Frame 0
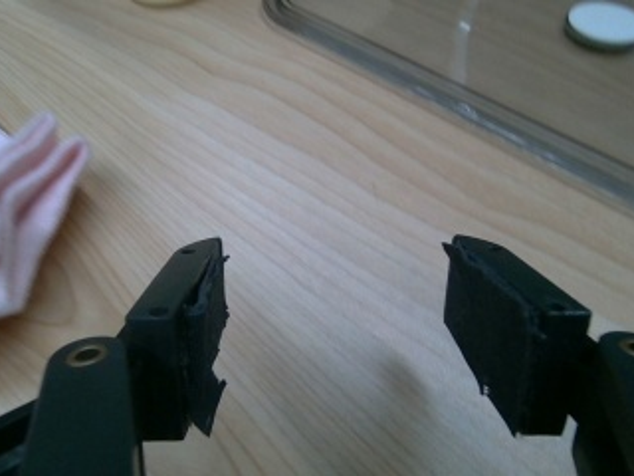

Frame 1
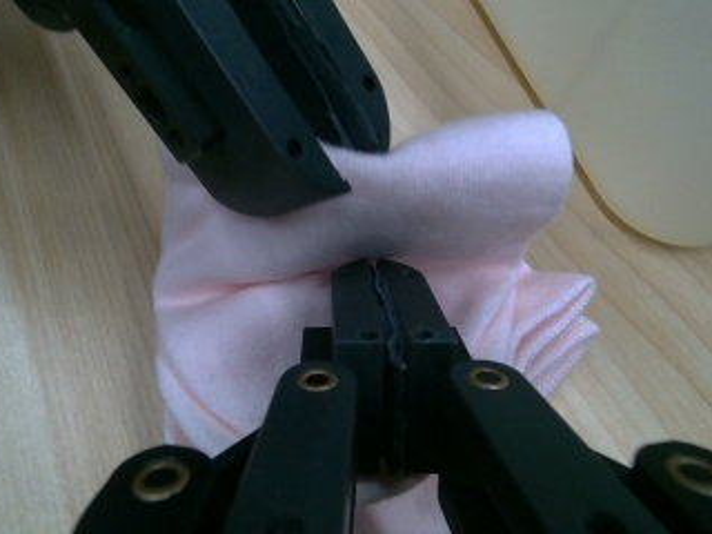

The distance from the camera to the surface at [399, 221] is 0.080m.
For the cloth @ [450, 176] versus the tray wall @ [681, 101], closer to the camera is the cloth.
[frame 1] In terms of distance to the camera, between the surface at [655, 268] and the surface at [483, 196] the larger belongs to the surface at [655, 268].
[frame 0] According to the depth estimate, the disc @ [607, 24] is 0.215m from the camera.
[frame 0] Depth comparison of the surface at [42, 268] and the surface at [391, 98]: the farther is the surface at [391, 98].
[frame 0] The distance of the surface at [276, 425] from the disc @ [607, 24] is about 0.240m.
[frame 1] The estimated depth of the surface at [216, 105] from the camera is 0.068m.
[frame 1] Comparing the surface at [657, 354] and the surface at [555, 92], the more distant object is the surface at [555, 92].
